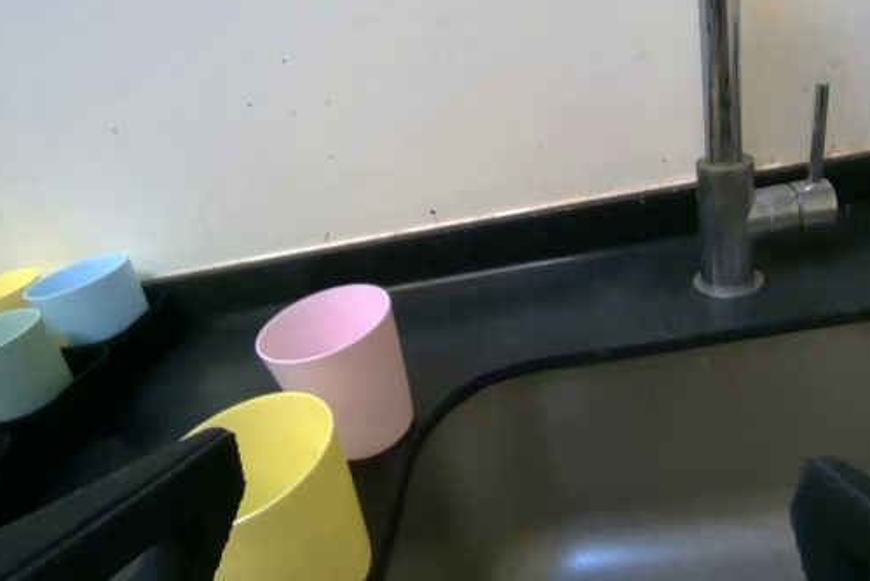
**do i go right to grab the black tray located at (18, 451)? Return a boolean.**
false

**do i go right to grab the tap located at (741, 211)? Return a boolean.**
true

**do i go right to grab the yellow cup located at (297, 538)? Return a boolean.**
false

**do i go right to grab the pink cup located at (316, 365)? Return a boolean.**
false

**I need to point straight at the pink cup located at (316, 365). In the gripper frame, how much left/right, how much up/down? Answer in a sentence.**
Go 0.106 m left and 0.104 m down.

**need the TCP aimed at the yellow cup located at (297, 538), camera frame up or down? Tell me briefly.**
Down, toward the yellow cup located at (297, 538).

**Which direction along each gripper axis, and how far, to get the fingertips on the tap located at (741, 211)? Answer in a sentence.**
Shift 0.144 m right, 0.069 m down and 0.288 m forward.

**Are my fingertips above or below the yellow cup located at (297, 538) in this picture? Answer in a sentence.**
In the picture, the fingertips are above the yellow cup located at (297, 538).

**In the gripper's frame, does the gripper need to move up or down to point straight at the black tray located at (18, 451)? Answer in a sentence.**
Go down.

